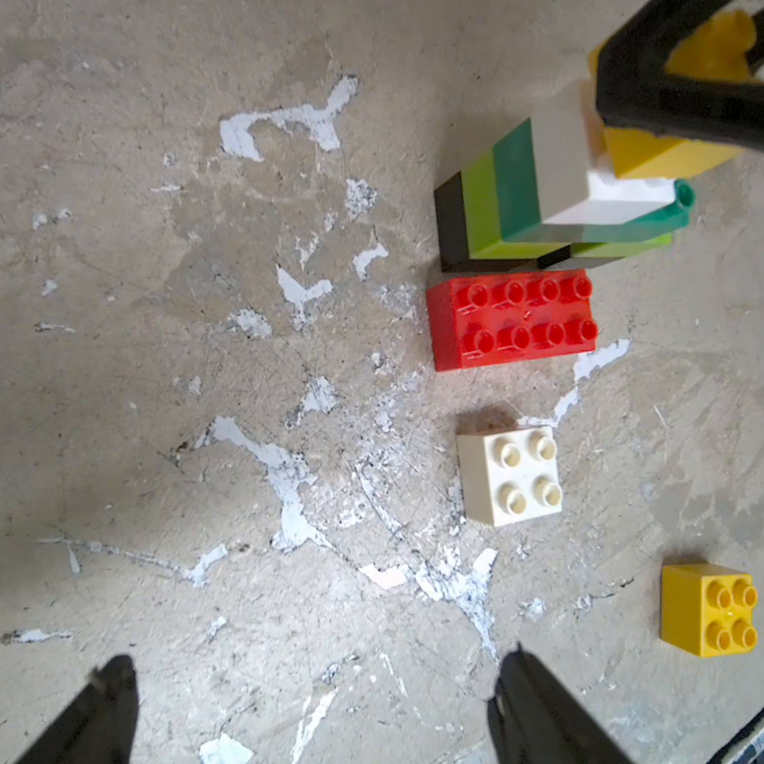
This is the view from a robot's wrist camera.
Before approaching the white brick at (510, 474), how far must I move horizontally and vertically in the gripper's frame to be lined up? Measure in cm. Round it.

Right: 7 cm, down: 3 cm

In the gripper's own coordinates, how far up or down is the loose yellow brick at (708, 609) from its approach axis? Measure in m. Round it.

Down: 0.10 m

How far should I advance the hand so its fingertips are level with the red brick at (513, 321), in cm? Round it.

About 13 cm

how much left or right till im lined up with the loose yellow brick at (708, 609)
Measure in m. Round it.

Right: 0.16 m

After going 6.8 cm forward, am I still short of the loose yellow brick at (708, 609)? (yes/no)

Yes

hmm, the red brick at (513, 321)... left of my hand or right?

Right

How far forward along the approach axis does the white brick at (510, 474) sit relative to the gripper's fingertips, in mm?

About 101 mm

